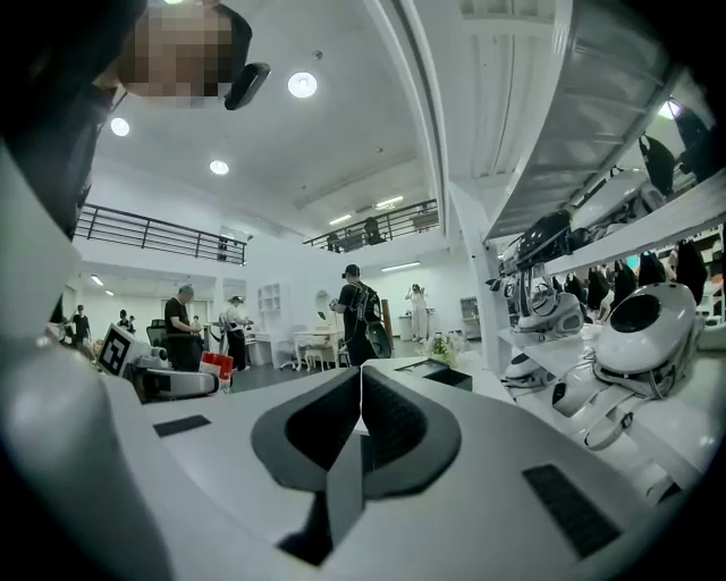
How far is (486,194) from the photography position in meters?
1.817

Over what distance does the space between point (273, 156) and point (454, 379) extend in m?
6.192

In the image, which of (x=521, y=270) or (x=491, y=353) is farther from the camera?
(x=491, y=353)

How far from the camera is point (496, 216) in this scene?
89.9 centimetres

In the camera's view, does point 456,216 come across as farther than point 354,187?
No

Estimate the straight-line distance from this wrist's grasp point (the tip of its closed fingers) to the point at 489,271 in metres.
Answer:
1.707

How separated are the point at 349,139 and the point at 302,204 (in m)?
3.472

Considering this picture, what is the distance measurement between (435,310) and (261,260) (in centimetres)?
523.6

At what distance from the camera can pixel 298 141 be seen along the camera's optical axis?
3.770 metres

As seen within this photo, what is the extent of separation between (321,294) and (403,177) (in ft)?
17.911

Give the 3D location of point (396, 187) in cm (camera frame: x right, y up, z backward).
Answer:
(133.0, 398.4, -641.9)

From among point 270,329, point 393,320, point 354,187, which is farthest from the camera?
point 354,187

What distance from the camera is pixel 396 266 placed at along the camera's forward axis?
5.352 m

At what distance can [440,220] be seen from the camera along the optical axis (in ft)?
10.932

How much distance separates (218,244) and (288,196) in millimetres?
3131

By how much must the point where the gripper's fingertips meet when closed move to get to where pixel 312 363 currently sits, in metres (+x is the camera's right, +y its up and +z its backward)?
(-0.972, -1.446, -2.923)

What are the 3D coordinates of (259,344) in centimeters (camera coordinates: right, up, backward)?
(-242.4, -137.5, -350.0)

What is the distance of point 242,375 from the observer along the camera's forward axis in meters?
2.842

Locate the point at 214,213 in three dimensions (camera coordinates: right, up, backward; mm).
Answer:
(-5084, 2431, -4515)

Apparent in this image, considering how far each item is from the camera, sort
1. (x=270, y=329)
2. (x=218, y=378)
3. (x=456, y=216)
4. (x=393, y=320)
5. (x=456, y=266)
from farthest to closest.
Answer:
(x=393, y=320), (x=456, y=266), (x=270, y=329), (x=456, y=216), (x=218, y=378)

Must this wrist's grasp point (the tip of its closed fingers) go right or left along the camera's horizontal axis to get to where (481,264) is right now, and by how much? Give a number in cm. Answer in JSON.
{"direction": "right", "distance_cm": 109.9}

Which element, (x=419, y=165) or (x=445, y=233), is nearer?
(x=445, y=233)

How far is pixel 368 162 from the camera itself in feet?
16.501

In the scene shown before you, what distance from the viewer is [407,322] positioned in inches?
196.51

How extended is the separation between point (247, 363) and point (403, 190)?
317.14 inches

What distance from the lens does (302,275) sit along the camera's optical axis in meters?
3.706

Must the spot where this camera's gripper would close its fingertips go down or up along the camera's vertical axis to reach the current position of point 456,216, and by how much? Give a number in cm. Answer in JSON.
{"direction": "up", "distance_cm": 118.5}
